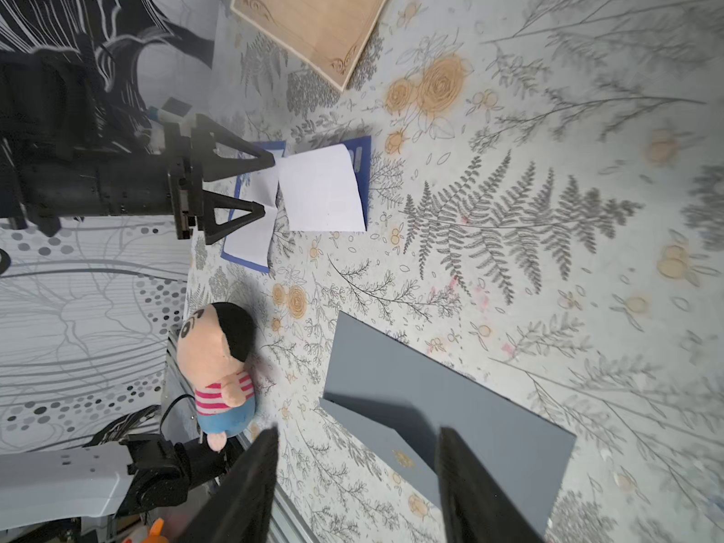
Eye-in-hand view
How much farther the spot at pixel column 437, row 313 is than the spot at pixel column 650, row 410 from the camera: 8 centimetres.
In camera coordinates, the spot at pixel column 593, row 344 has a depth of 19 centimetres.
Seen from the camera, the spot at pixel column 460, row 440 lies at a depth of 9 centimetres.
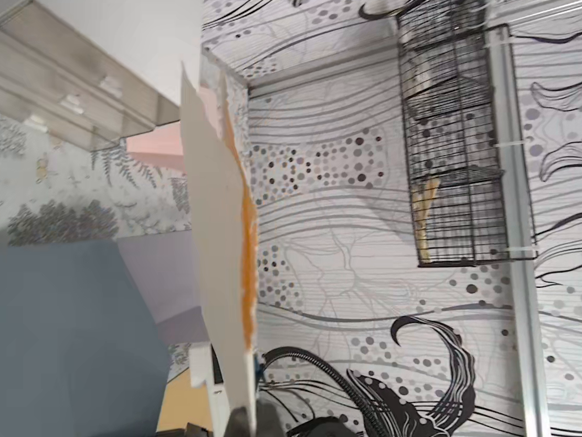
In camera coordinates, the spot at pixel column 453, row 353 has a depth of 64 centimetres.
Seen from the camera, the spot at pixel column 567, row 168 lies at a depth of 60 centimetres.
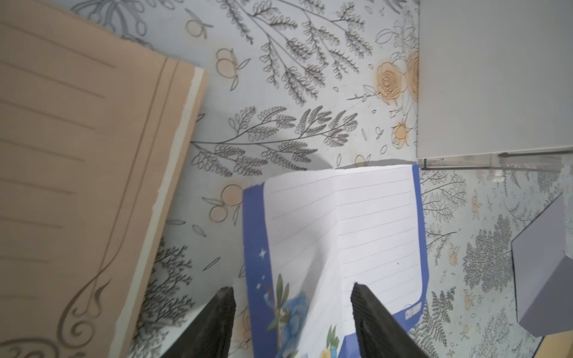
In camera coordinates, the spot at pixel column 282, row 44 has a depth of 12 centimetres.
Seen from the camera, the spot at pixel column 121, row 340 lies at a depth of 9 centimetres.
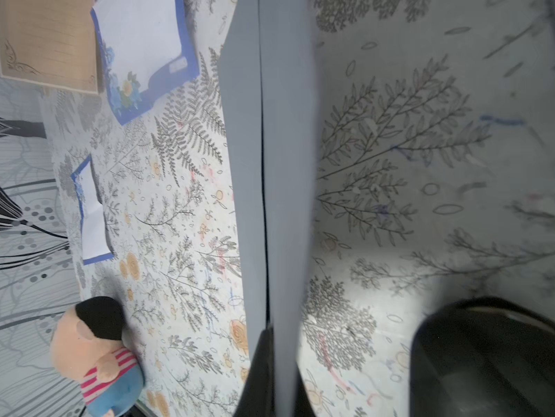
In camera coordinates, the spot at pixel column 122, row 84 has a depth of 27 centimetres.
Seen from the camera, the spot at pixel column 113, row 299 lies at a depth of 39 centimetres.
